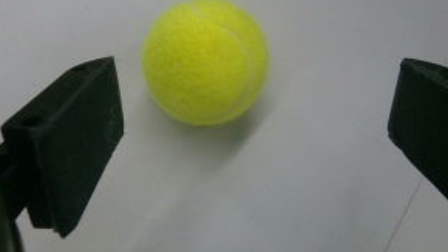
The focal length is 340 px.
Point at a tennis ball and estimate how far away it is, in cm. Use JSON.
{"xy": [204, 51], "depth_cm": 14.8}
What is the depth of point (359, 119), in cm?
21.5
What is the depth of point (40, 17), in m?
0.217
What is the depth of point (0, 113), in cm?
18.1
